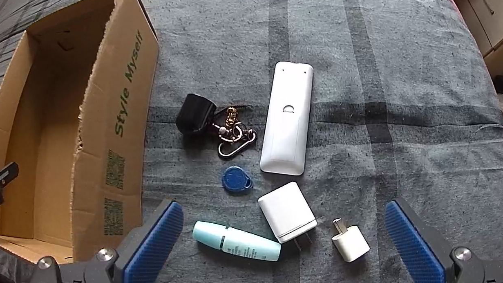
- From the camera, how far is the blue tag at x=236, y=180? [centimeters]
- roughly 25.9 cm
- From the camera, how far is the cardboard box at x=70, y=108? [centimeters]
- roughly 27.4 cm
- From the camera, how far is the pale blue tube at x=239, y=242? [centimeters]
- roughly 22.0 cm
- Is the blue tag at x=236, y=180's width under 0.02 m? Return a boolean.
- false
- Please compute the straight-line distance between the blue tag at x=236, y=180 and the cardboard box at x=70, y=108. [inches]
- roughly 11.2 in
